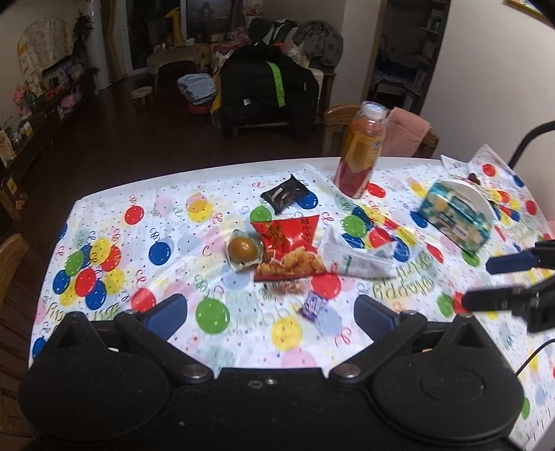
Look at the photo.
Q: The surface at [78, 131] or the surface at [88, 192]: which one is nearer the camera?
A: That would be the surface at [88, 192].
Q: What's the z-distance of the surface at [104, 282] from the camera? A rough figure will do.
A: Approximately 13 inches.
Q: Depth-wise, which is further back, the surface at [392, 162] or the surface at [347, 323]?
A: That would be the surface at [392, 162].
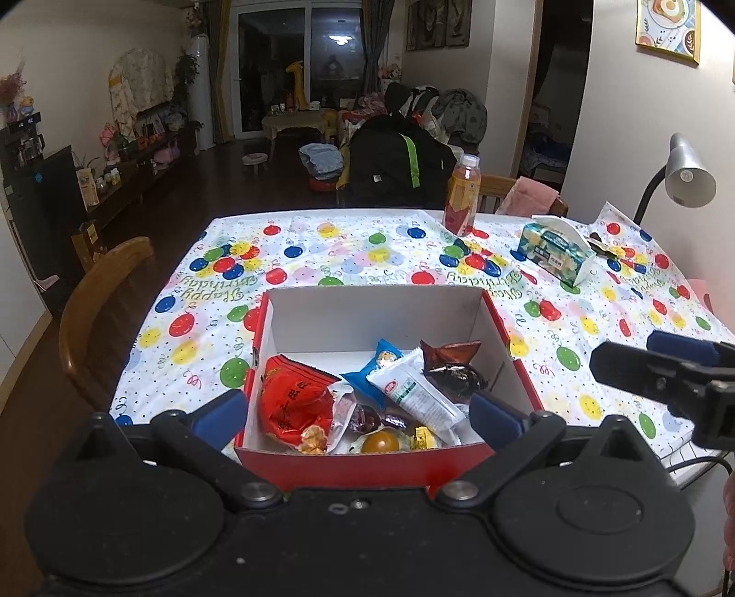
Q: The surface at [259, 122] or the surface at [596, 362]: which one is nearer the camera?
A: That would be the surface at [596, 362].
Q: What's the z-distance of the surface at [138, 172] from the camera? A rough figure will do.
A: Approximately 100 inches.
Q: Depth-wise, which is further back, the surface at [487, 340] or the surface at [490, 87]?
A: That would be the surface at [490, 87].
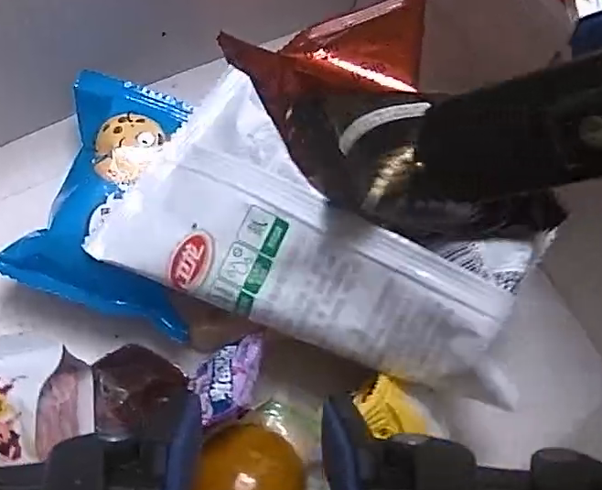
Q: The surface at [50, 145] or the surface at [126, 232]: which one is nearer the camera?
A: That would be the surface at [126, 232].
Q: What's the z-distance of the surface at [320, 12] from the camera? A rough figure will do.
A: Approximately 11 inches.
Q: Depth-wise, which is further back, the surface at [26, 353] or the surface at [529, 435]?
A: That would be the surface at [529, 435].
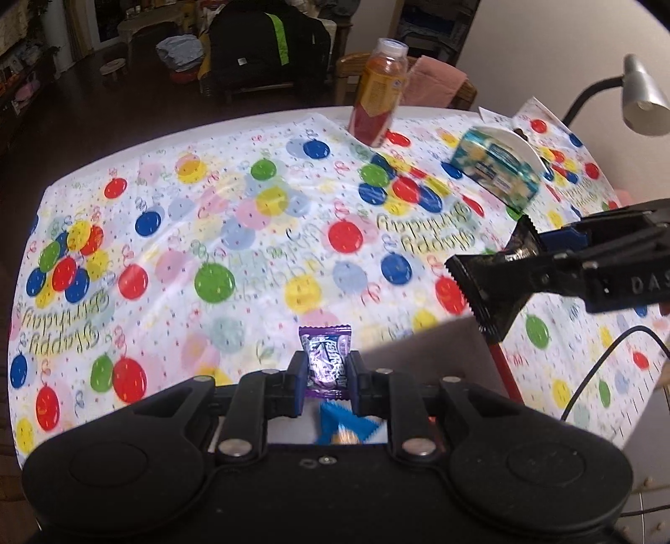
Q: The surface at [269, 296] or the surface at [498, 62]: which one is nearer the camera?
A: That would be the surface at [269, 296].
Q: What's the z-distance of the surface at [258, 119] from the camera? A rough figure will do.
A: Approximately 19 inches.
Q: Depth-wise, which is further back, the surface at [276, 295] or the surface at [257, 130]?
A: That would be the surface at [257, 130].
